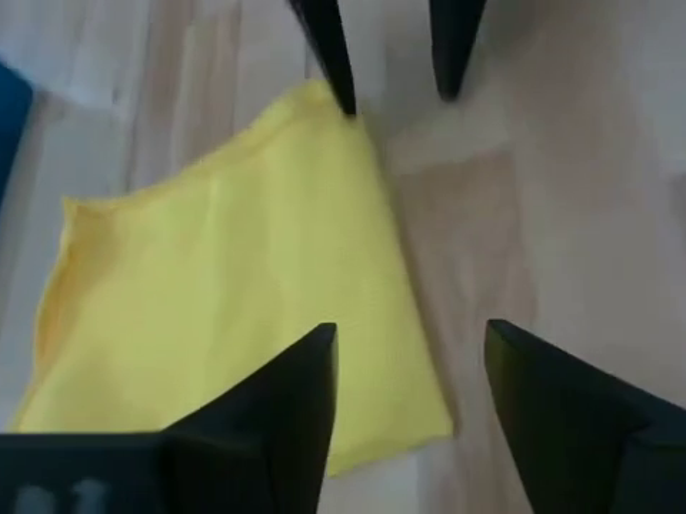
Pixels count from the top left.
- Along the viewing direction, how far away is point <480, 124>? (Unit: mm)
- Looks like 180 mm.
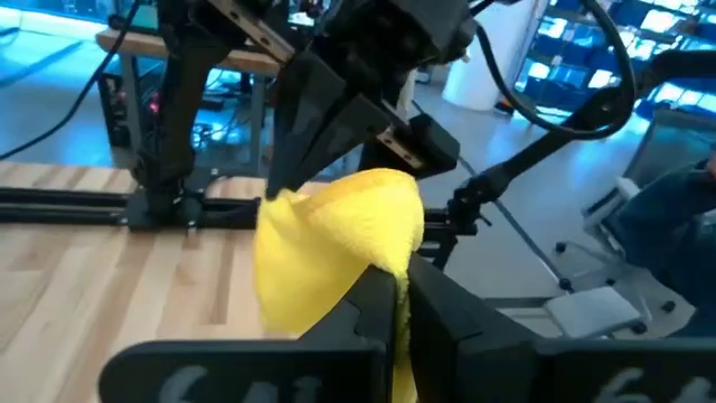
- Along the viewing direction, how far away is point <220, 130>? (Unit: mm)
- Looks like 2510 mm.
